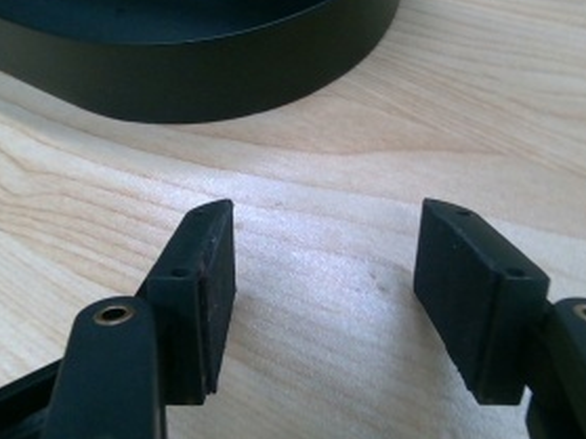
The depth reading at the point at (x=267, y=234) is 4.8 inches.
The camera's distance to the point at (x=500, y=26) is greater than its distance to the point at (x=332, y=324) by 2.1 inches.
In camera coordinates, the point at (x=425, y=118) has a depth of 5.5 inches.
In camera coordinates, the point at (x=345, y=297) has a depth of 4.4 inches.
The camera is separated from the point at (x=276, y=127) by 5.5 inches.
